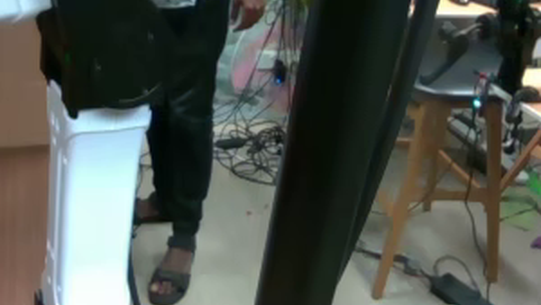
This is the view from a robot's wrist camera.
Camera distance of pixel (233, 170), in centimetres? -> 250.9 cm
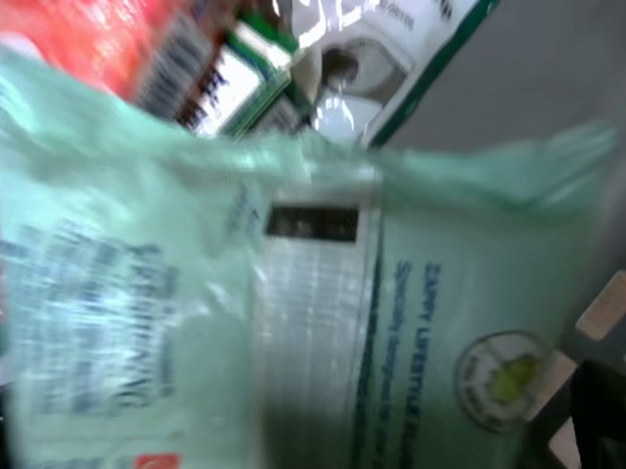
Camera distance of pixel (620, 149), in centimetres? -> 14.5 cm
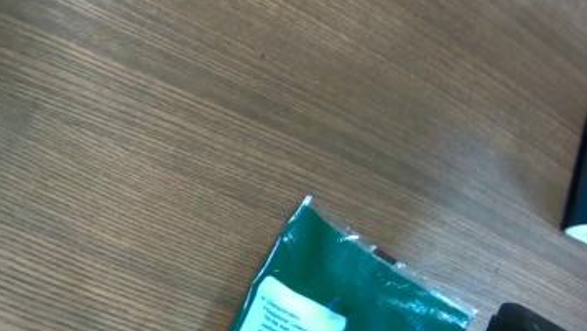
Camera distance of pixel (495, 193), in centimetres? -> 36.4 cm
